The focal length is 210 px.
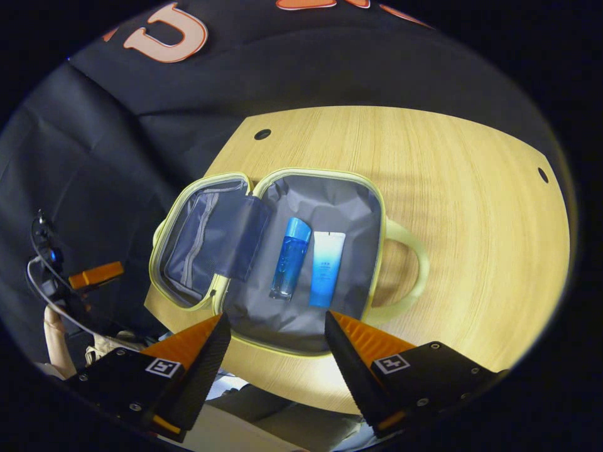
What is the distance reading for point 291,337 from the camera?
0.26m

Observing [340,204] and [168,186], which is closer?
[340,204]

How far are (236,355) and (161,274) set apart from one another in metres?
0.25

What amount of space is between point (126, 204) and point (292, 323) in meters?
0.98

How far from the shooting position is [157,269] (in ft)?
1.17

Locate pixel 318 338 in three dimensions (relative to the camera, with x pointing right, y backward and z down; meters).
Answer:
(0.031, -0.257, 0.186)

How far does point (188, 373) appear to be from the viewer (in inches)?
2.31

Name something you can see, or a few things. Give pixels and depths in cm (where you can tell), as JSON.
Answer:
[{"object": "white-to-blue tube", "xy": [327, 269], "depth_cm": 29.1}, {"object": "pale yellow suitcase", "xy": [345, 295], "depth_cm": 27.1}, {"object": "blue bottle", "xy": [291, 257], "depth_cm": 31.7}, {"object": "wooden table", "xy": [470, 207]}]

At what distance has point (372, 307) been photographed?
280 mm

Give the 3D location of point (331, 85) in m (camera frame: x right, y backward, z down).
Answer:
(0.100, -0.408, -0.418)

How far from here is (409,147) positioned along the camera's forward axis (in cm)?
38.2

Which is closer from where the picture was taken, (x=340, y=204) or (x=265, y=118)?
(x=340, y=204)

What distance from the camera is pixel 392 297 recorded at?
27.9 cm

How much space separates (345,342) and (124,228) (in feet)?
3.53

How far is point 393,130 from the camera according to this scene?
1.362ft

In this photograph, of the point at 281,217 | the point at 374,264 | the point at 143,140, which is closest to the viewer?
the point at 374,264

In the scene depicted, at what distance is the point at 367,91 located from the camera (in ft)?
1.32

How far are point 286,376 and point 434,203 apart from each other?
43.6 cm
